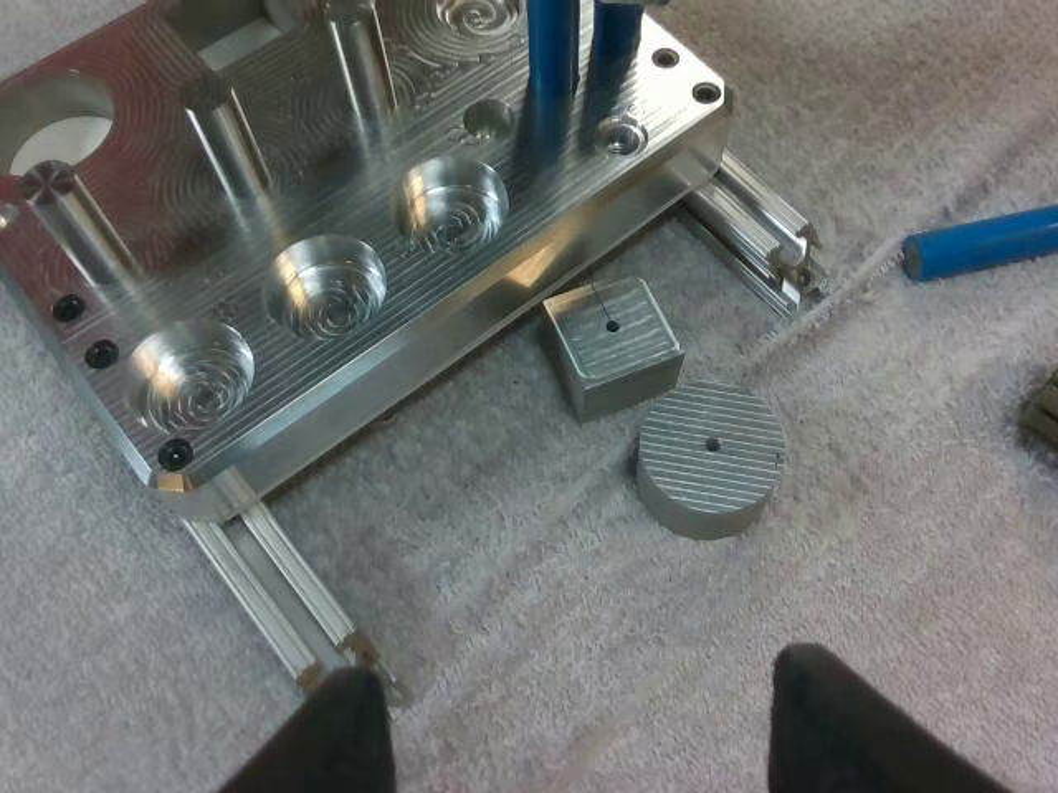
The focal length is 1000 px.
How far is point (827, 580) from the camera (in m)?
0.35
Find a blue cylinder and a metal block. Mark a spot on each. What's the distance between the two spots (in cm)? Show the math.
Blue cylinder: pixel (549, 33), depth ≈ 34.4 cm
Metal block: pixel (619, 354), depth ≈ 35.6 cm
Gap across the image ≈ 11.1 cm
Depth gap = 35.6 - 34.4 = 1.2 cm
Straight-line distance = √(gap across the image² + depth gap²) = √(11.1² + 1.2²) = 11.2 cm
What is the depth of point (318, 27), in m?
0.38
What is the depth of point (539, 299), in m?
0.37
